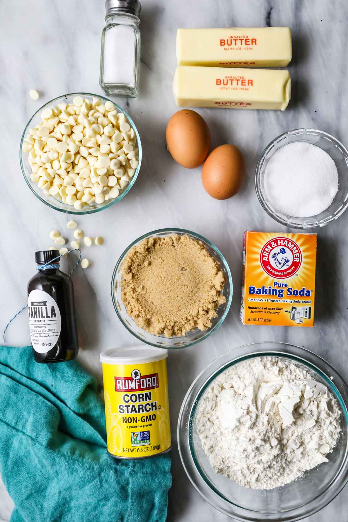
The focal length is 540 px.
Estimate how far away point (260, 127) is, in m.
0.591
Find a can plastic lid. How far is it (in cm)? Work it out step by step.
Location: (133, 355)
Opposite edges: (100, 357), (167, 353)
Size in pixels = √((167 - 100)² + (357 - 353)²) = 67 px
Real size ≈ 6.8 cm
Distance from the camera = focal length × real size / size in pixels = 540 × 6.8 / 67 = 54.8 cm
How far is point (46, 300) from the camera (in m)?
0.547
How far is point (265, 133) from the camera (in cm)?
59.2
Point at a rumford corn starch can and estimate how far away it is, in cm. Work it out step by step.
Location: (137, 402)
Opposite edges: (133, 346), (140, 457)
Size in pixels = √((140 - 133)² + (457 - 346)²) = 111 px
Real size ≈ 10.9 cm
Distance from the camera = focal length × real size / size in pixels = 540 × 10.9 / 111 = 53.0 cm
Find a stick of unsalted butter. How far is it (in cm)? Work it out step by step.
Location: (231, 88)
Opposite edges: (172, 85), (290, 90)
Size in pixels = √((290 - 172)² + (90 - 85)²) = 118 px
Real size ≈ 12.2 cm
Distance from the camera = focal length × real size / size in pixels = 540 × 12.2 / 118 = 55.8 cm
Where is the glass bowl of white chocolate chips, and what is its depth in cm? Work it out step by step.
Location: (80, 153)
Opposite edges: (29, 187), (130, 118)
Size in pixels = √((130 - 29)² + (187 - 118)²) = 122 px
Real size ≈ 12.4 cm
Distance from the camera = focal length × real size / size in pixels = 540 × 12.4 / 122 = 54.9 cm
